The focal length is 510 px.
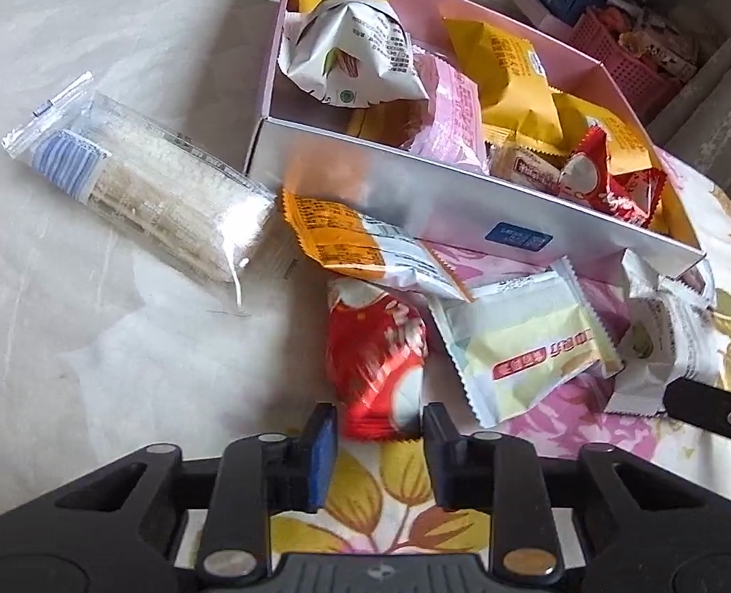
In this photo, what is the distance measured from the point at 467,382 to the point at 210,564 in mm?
141

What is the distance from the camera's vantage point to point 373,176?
19.4 centimetres

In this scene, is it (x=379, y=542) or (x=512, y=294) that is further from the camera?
(x=512, y=294)

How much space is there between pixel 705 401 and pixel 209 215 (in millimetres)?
205

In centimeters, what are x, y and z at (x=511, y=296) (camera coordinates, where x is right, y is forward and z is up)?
(6.2, 20.9, 0.0)

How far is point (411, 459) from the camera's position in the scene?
0.570ft

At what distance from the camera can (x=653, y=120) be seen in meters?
0.840

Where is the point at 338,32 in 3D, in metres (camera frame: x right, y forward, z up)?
(-0.013, 0.208, 0.120)

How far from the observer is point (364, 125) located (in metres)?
0.239

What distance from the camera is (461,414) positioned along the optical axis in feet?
0.621

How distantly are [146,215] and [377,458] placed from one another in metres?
0.119

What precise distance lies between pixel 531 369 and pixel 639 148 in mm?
175

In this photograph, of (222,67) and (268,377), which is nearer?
(268,377)

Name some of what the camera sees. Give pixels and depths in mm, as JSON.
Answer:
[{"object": "pale green packet", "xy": [526, 345], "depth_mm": 202}, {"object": "red snack packet", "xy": [376, 366], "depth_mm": 148}, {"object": "open pink-and-silver box", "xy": [451, 189], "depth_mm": 201}, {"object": "orange packet", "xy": [342, 236], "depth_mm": 179}]

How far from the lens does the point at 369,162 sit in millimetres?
188

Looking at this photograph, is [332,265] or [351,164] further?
[351,164]

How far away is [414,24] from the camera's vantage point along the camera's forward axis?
32.3 cm

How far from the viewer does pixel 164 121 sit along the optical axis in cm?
21.2
